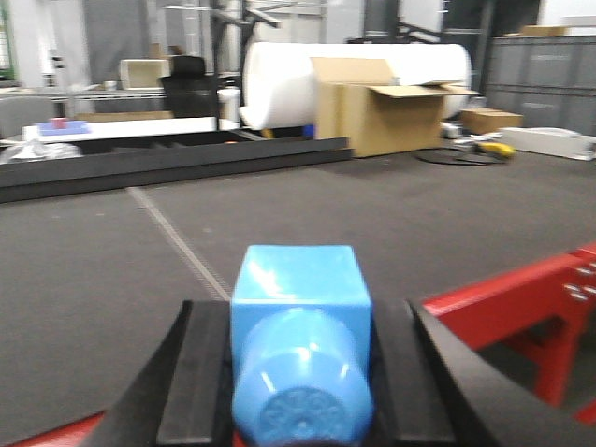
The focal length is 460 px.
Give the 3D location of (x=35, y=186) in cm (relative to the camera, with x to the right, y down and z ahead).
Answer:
(-63.2, -9.0, 113.4)

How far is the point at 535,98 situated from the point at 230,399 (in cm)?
237.9

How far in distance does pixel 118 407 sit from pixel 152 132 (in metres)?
2.470

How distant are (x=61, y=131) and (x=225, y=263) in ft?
6.400

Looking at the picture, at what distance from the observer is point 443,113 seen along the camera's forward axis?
186.6 cm

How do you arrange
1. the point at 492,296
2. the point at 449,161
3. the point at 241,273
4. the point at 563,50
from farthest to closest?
1. the point at 563,50
2. the point at 449,161
3. the point at 492,296
4. the point at 241,273

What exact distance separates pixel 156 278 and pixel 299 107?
50.99 inches

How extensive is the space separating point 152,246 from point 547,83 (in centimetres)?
192.6

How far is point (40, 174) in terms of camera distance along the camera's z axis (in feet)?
3.706

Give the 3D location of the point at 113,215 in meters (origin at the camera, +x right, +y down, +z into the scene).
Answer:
(-0.409, -0.018, 1.045)

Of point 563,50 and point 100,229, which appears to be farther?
point 563,50

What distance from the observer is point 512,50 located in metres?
2.204

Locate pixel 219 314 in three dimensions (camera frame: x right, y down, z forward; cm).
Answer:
(-1.8, 2.1, 11.1)

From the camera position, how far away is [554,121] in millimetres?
2054

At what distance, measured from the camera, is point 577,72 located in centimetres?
194.3

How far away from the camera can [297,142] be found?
1.535 m

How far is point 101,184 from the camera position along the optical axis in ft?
3.971

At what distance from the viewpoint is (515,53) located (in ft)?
7.186

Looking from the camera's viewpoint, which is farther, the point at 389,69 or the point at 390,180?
the point at 389,69

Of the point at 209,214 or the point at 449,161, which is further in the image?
the point at 449,161

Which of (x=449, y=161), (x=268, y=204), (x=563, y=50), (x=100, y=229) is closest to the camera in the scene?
(x=100, y=229)

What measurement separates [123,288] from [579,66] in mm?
2014

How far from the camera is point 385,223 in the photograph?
1.033 m
